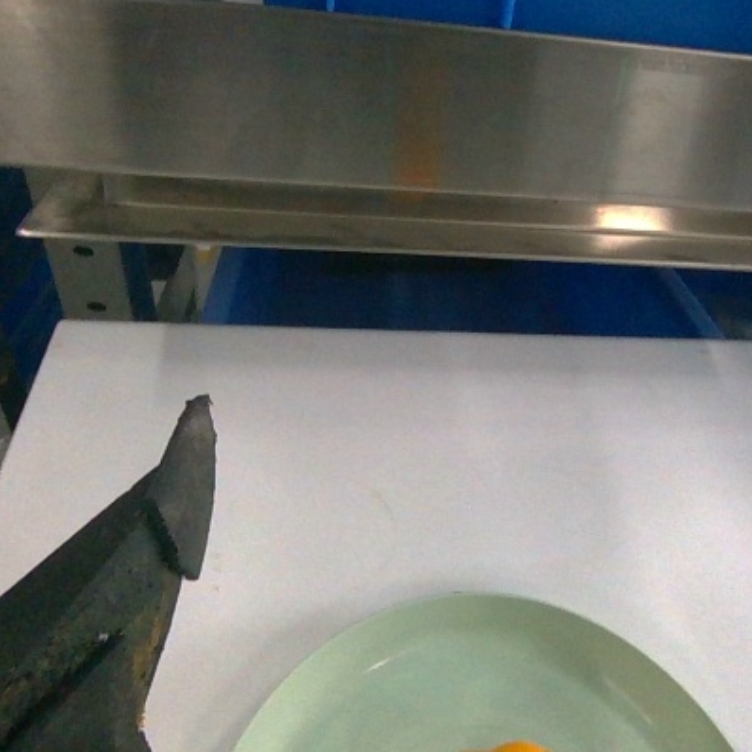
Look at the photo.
Moving straight along its axis, the tool tip reaches the level of the pale-green round plate at <395, 677> after 9.7 cm.
Aligning the claw with the pale-green round plate at <395, 677> in the gripper frame takes 2.8 cm to the left and 18.4 cm down.
